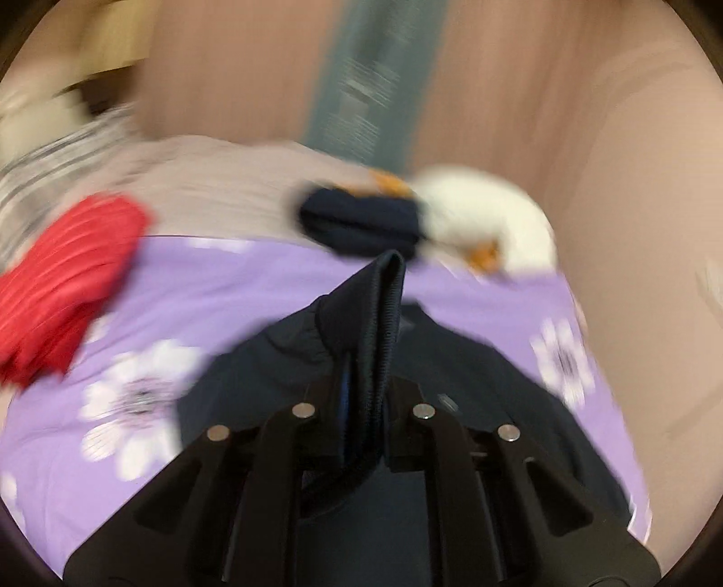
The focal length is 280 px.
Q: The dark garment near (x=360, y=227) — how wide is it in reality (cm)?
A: Around 12.6 cm, I'd say.
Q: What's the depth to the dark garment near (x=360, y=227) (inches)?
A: It's about 22.1 in away.
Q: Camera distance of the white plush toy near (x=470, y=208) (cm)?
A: The depth is 66.0 cm.
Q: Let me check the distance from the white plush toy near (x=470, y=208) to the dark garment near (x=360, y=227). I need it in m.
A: Roughly 0.310 m.
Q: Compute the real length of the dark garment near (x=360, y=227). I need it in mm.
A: About 270 mm.
